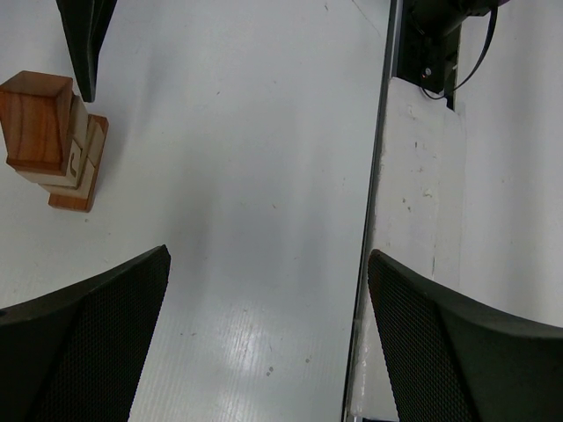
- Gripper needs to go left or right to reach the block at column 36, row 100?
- Left.
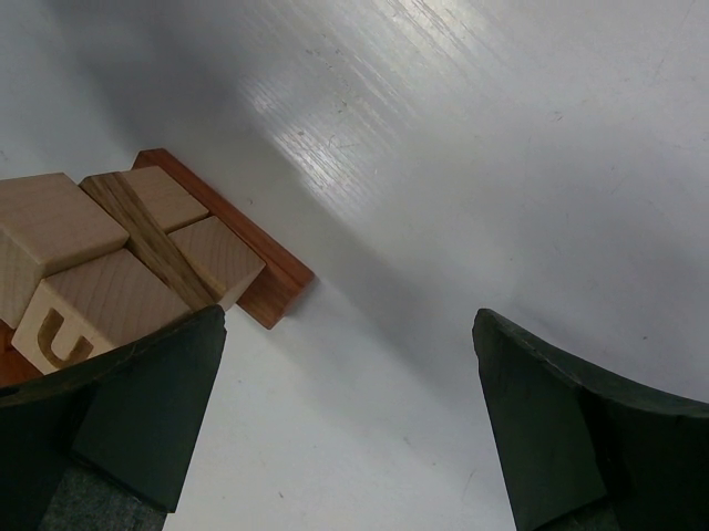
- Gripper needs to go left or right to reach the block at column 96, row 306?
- Left.
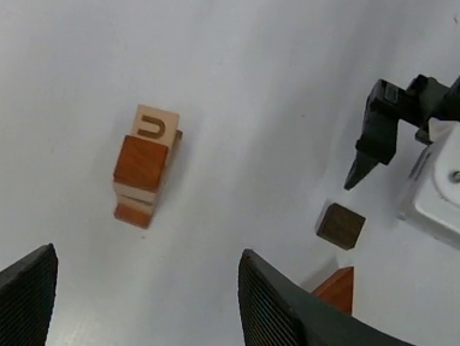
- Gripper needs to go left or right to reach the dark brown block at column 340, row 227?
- Right.
